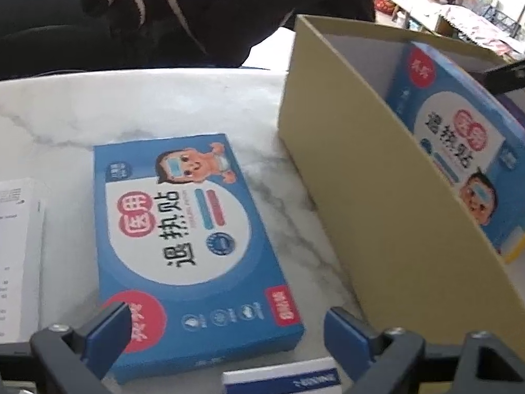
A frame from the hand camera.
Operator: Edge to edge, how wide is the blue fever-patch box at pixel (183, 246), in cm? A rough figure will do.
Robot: It's about 10 cm across.
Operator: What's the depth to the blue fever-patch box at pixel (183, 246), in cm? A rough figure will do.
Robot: 23 cm or so.
